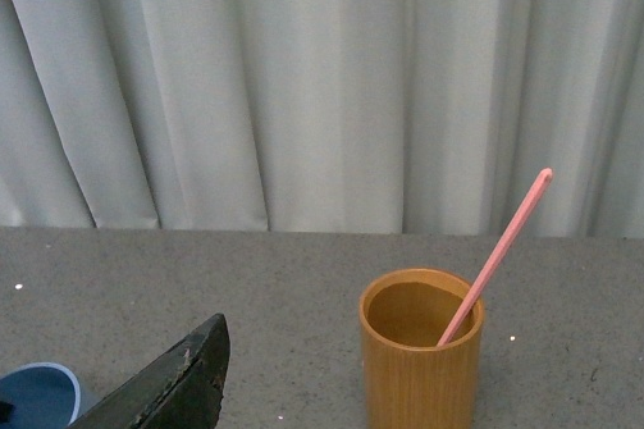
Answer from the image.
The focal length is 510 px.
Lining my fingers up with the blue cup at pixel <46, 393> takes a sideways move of 233 mm to the left.
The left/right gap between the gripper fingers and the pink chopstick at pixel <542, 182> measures 78 mm to the right.
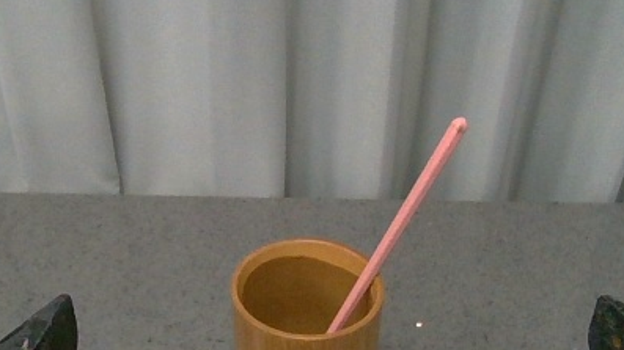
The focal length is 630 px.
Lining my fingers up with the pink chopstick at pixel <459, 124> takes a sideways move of 79 mm to the right.
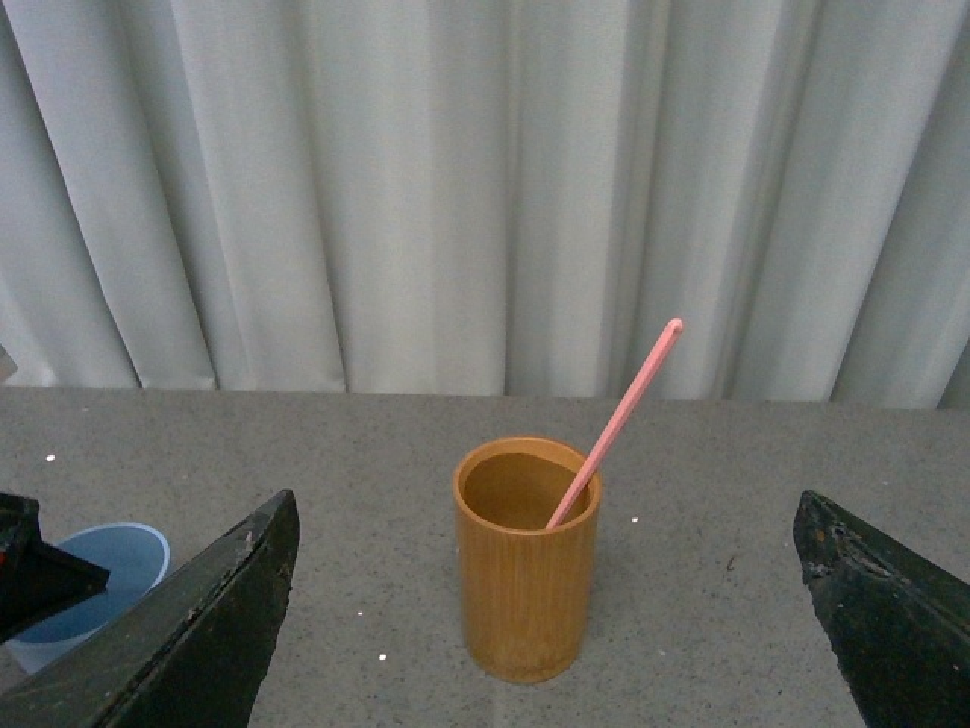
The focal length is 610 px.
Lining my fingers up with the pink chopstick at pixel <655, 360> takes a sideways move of 72 mm to the right.
